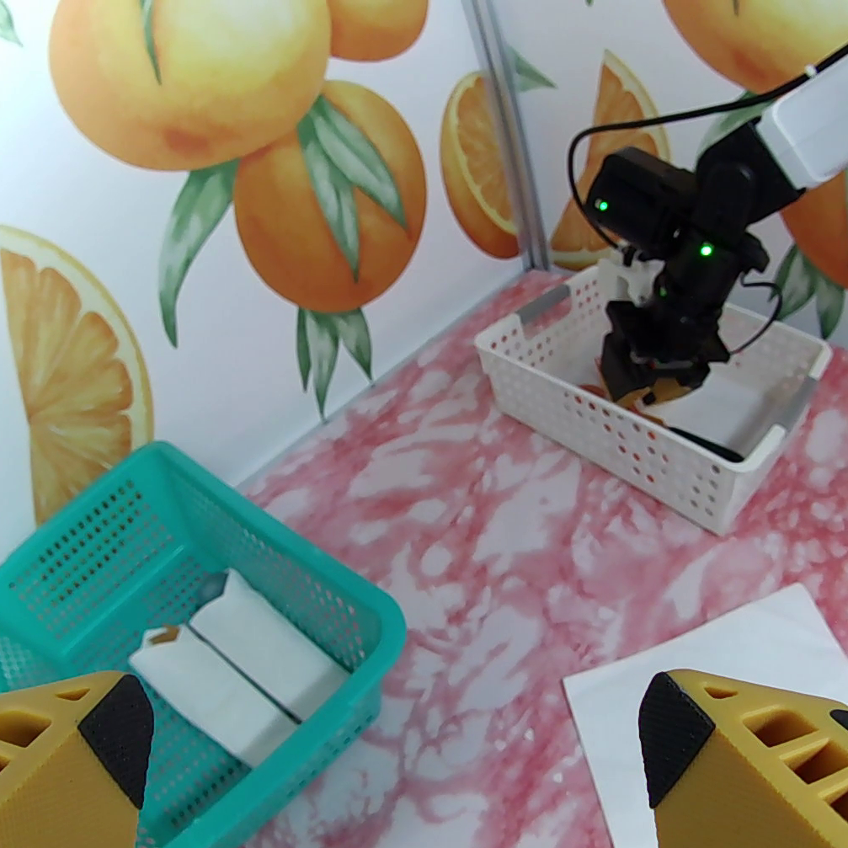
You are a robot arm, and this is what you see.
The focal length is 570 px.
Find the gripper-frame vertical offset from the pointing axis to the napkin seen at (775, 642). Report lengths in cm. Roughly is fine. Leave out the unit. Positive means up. -18
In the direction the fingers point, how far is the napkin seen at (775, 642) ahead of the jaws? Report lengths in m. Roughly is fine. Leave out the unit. 0.13
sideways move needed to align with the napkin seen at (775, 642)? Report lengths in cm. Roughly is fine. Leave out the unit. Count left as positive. -27
